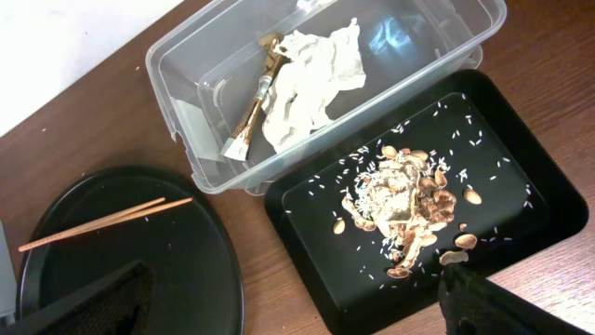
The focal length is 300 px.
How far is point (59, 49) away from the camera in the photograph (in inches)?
17.19

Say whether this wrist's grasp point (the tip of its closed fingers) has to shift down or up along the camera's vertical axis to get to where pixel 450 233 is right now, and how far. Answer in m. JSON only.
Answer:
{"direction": "down", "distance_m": 0.037}

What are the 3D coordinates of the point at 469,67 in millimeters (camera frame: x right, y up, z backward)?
(199, 113, -340)

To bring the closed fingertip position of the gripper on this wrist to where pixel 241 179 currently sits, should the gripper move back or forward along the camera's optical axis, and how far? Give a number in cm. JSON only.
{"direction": "forward", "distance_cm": 19.4}

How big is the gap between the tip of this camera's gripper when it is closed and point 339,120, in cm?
20.2

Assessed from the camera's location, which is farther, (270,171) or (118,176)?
(118,176)

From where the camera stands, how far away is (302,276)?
33.7cm

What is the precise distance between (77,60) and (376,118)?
46.2 cm

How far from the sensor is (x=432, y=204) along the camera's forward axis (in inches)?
12.53

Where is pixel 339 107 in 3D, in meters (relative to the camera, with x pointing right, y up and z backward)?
(0.056, 0.074, -0.378)

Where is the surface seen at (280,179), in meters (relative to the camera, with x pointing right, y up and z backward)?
(-0.017, -0.014, -0.360)

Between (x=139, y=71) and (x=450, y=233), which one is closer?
(x=450, y=233)

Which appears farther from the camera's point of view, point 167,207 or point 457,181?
point 167,207

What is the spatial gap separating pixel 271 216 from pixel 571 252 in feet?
1.02

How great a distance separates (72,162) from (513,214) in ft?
2.00

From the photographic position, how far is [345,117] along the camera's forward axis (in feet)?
0.90

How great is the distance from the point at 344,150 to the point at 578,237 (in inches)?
9.86

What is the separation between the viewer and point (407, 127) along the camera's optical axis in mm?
352

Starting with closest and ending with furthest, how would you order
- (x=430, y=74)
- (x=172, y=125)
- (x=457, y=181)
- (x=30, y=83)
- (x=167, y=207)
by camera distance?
(x=430, y=74)
(x=172, y=125)
(x=457, y=181)
(x=167, y=207)
(x=30, y=83)

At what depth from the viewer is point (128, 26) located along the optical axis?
1.495 feet

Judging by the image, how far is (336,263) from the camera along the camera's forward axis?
35.4 cm

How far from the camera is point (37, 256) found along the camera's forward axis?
0.45m

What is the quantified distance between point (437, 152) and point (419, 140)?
0.077ft

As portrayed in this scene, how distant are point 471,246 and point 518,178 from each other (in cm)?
8.8

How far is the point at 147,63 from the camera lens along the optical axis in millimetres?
326

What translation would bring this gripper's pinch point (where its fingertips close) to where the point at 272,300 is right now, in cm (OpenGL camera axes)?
(-2.7, -12.9, -27.5)

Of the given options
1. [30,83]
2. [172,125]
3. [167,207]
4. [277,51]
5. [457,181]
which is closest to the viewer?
[172,125]
